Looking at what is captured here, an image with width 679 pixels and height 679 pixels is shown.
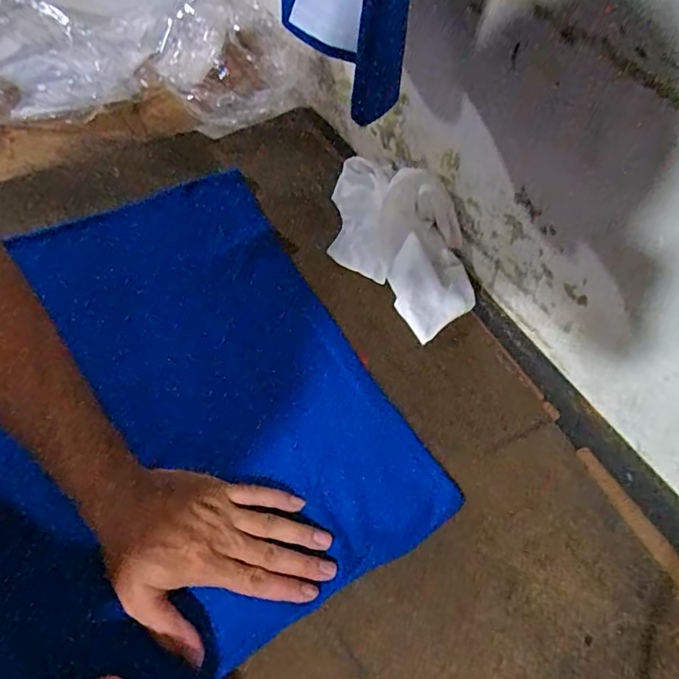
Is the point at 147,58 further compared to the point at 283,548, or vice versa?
the point at 147,58

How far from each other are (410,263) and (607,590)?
1.207 feet

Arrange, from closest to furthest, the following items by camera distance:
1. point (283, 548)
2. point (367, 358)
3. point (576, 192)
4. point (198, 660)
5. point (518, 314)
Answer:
point (198, 660) < point (283, 548) < point (576, 192) < point (367, 358) < point (518, 314)

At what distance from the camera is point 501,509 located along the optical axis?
482mm

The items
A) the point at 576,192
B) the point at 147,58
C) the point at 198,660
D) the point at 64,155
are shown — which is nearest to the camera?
the point at 198,660

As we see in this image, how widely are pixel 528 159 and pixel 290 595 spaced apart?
44.9cm

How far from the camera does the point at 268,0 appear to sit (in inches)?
30.27

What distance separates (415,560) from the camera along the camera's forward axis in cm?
44.9

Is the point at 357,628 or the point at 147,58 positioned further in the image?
the point at 147,58

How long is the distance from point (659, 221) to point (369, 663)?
41.5cm

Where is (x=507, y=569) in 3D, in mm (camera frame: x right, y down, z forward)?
(145, 198, 455)

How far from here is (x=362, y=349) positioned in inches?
21.90

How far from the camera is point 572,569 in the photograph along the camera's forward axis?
458mm

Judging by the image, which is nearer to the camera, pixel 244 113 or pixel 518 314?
pixel 518 314

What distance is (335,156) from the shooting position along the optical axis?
738 millimetres

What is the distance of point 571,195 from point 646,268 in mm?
94

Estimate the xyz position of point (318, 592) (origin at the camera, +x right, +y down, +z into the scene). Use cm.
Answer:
(-1.6, 20.1, 41.9)

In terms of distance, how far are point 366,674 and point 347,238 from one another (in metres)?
0.452

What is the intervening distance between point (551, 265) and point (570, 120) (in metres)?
0.140

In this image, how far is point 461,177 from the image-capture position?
601mm

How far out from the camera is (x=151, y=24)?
0.762 metres

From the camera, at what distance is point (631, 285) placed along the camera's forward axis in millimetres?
471

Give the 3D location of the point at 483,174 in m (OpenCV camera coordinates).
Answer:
(0.154, -0.177, 0.567)
